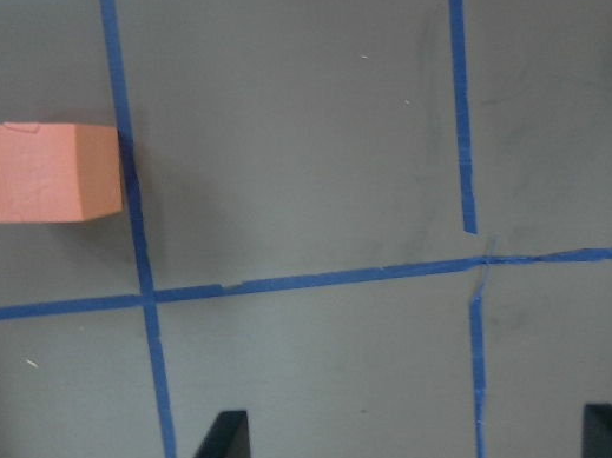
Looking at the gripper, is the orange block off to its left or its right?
Left

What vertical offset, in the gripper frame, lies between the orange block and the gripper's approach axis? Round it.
Up by 3 in

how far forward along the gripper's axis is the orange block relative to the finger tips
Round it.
7 in

